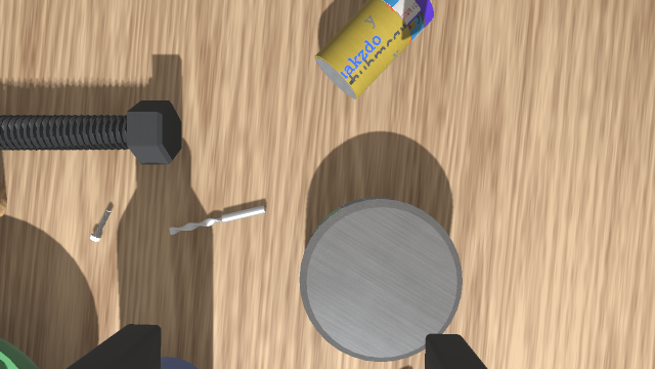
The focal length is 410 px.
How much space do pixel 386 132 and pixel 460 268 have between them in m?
0.087

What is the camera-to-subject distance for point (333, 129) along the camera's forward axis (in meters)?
0.243

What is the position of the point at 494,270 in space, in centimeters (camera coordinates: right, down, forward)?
(10.0, 5.1, 24.2)

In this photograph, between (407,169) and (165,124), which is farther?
(407,169)

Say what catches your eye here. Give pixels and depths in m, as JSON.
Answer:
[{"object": "battery", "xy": [372, 42], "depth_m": 0.210}, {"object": "can", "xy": [380, 279], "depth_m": 0.208}, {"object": "bolt", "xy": [100, 227], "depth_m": 0.241}]

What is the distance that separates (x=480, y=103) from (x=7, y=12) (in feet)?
0.950

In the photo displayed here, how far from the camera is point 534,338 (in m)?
0.241

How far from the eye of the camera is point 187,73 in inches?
9.60

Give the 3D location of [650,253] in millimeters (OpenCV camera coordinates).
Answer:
(191, 41, 240)

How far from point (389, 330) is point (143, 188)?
164 millimetres

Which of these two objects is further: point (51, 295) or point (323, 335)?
point (51, 295)

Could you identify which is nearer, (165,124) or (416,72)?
(165,124)

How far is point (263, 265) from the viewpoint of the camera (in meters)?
0.244

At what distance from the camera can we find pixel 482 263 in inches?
9.52

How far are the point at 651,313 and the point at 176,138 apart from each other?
297 millimetres

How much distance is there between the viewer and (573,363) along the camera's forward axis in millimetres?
241

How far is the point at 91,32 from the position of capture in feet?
0.802

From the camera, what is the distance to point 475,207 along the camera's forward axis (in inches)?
9.52
